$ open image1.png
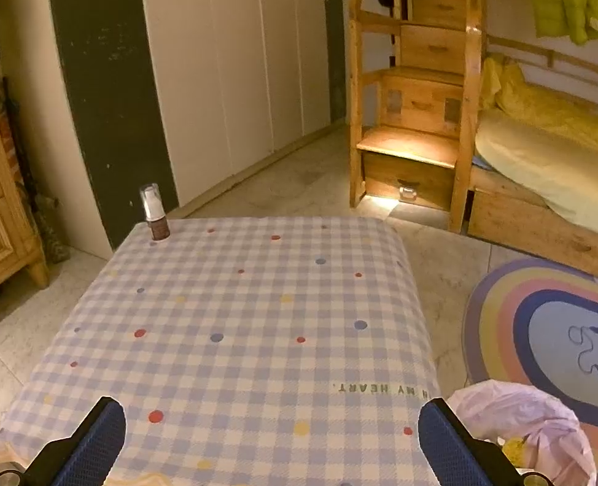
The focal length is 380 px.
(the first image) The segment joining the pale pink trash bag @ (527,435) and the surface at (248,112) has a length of 179 centimetres.
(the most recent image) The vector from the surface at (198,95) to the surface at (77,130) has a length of 59 centimetres.
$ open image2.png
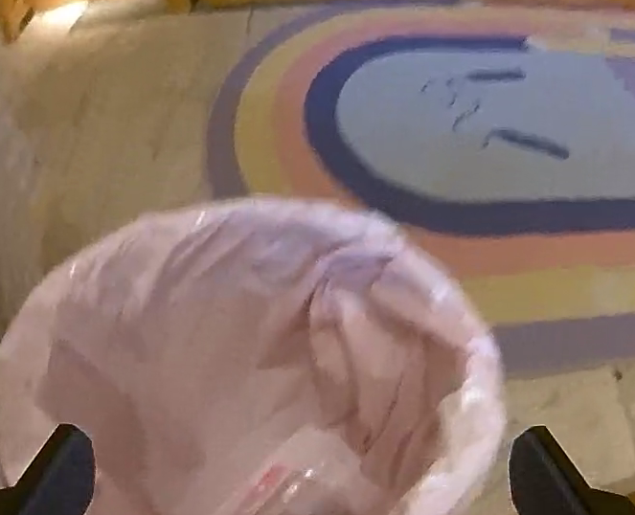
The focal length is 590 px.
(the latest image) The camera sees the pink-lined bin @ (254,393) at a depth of 49 centimetres.
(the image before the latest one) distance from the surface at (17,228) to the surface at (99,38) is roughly 71 centimetres
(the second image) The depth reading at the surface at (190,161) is 88 centimetres.
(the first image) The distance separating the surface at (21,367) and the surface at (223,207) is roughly 109 centimetres.
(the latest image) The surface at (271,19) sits 118 centimetres from the camera.
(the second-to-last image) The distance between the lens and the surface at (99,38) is 101 centimetres.
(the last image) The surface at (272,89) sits 99 centimetres from the camera.
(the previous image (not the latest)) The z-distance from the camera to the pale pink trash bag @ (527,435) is 48 centimetres.
